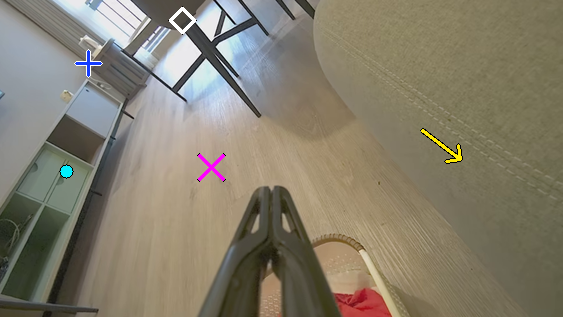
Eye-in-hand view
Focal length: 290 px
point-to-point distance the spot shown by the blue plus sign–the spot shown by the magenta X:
107 inches.
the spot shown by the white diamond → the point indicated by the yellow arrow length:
36 inches.
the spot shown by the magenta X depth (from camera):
45 inches.
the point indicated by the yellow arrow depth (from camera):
9 inches.
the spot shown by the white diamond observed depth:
35 inches.
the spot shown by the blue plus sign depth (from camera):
115 inches.
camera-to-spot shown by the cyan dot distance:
66 inches.
